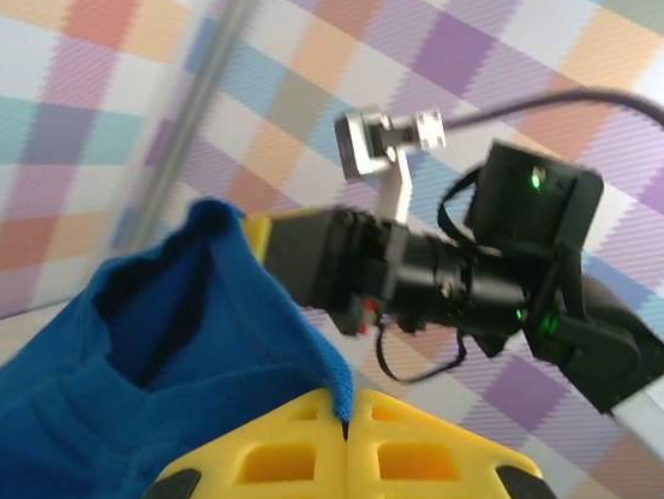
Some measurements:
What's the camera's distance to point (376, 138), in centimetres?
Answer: 27.1
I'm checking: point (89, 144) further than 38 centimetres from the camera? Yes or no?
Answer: yes
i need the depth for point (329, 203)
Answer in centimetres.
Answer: 74.9
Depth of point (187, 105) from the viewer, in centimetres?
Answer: 78.3
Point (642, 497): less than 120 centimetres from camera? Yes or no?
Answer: yes
